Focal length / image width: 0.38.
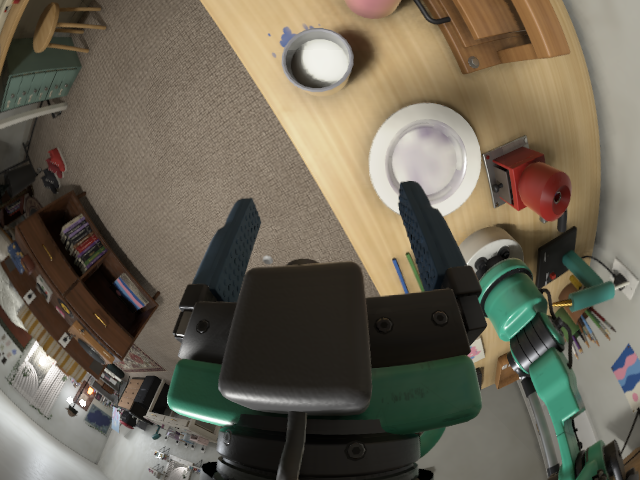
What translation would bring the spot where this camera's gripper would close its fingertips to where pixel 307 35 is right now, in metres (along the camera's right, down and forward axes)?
(-0.016, -0.189, 0.060)

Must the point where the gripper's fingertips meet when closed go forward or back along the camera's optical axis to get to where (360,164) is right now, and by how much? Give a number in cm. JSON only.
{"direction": "forward", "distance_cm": 19.8}

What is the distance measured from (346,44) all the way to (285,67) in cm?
6.5

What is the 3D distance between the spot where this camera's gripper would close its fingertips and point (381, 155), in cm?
21.0

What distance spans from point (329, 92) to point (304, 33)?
0.244ft

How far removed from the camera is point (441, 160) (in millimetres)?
305

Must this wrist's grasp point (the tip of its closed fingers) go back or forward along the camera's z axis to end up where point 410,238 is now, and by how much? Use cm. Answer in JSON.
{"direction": "back", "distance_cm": 2.3}

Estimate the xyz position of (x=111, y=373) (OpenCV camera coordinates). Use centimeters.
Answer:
(-402.5, 257.7, 293.2)

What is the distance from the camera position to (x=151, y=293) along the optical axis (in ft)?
5.760

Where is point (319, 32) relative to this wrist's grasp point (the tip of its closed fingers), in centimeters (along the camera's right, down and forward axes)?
(-0.4, -18.8, 5.5)

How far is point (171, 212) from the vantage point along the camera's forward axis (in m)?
1.336

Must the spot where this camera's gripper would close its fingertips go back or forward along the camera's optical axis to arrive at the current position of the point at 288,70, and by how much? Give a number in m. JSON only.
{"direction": "forward", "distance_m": 0.080}

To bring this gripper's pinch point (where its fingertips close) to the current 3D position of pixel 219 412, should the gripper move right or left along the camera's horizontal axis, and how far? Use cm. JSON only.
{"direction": "left", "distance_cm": 2.6}

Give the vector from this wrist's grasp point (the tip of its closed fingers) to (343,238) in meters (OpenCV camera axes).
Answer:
(0.128, 0.012, 1.223)

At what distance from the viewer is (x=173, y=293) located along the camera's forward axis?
171.4 cm

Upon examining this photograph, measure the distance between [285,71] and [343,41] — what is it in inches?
2.60

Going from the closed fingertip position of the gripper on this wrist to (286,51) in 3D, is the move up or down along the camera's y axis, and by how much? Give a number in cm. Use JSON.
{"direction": "up", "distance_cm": 16.9}

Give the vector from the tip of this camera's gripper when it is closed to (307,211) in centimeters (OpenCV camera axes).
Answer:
(-7.0, -13.1, 115.5)

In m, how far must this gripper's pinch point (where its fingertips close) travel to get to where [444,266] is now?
0.071

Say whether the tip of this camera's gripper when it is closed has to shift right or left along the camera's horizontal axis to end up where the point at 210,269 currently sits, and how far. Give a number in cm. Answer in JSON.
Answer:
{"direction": "left", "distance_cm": 4.6}
